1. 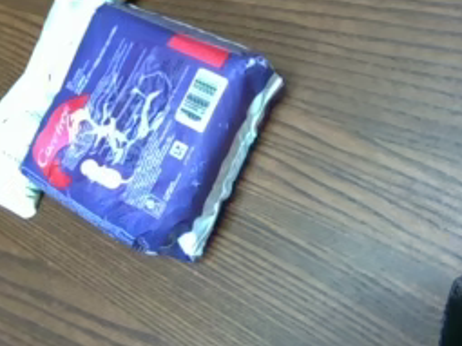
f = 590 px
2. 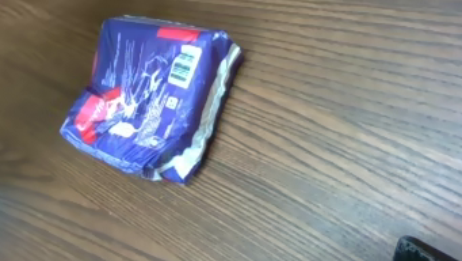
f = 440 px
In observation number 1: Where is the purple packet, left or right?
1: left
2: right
1
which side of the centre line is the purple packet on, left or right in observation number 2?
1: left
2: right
1
